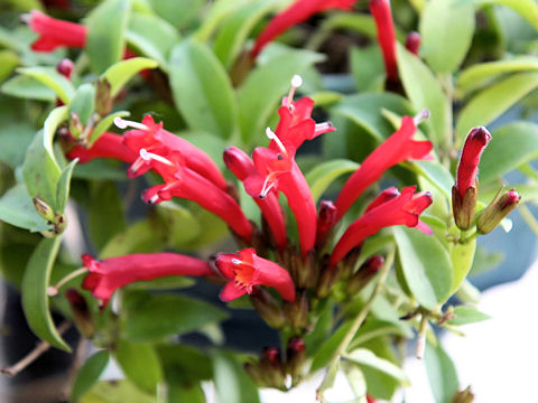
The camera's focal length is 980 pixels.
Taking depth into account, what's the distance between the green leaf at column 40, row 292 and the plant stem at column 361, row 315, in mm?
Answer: Around 127 mm.
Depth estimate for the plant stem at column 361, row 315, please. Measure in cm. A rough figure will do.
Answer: Around 40 cm.
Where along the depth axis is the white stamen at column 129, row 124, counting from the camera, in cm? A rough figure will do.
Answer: Around 36 cm.
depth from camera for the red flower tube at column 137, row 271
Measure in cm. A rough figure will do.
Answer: Around 39 cm.
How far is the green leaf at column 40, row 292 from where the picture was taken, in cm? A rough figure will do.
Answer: Around 38 cm.
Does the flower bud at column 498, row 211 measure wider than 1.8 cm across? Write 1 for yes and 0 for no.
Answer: 0
